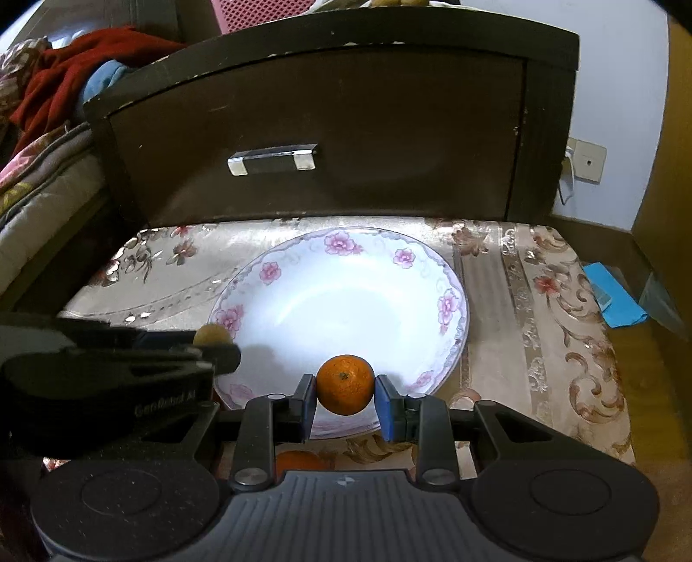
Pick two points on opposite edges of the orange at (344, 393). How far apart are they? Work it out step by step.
True size ≈ 2.7 cm
Edges: (344, 355), (344, 416)
Size in pixels = 416 − 355 = 61 px
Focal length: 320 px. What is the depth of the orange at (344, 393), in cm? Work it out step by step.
Depth = focal length × true size / size in pixels = 320 × 2.7 / 61 = 14.2 cm
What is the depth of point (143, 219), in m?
0.369
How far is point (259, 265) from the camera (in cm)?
25.7
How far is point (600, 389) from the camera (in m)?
0.163
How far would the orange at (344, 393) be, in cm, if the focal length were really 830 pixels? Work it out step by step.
Depth = focal length × true size / size in pixels = 830 × 2.7 / 61 = 36.7 cm
